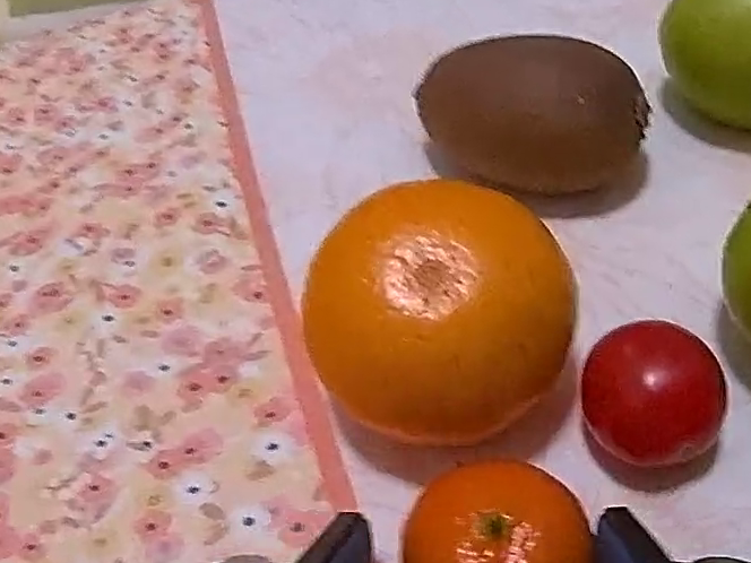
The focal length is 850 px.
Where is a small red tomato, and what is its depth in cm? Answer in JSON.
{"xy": [654, 384], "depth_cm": 17.0}
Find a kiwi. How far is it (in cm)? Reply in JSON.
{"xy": [534, 114], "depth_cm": 21.4}
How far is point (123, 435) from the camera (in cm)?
19.2
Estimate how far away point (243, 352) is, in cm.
20.7
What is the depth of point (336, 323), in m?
0.165
